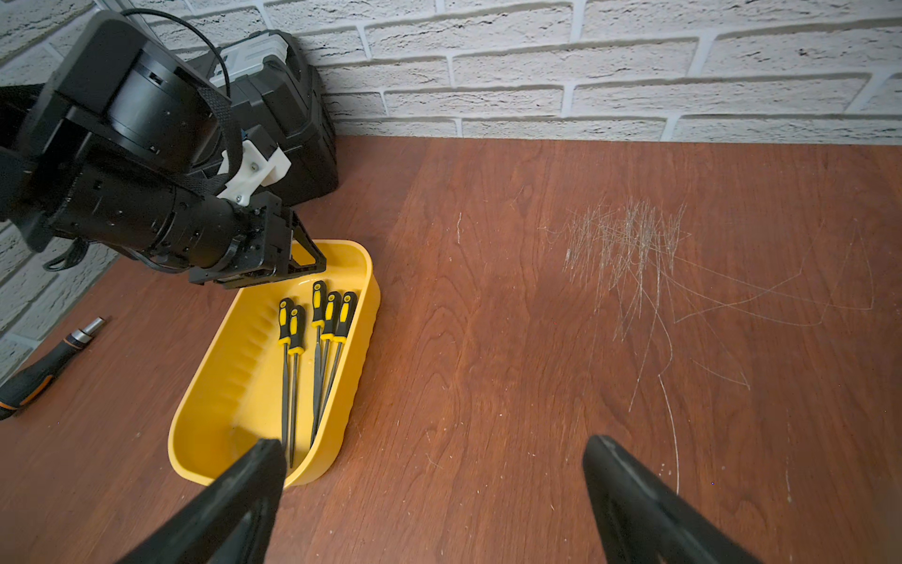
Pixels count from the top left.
> How big is the gap between the gripper tips and the yellow storage box at (229, 408), in cm? Roughly is fine.
about 36cm
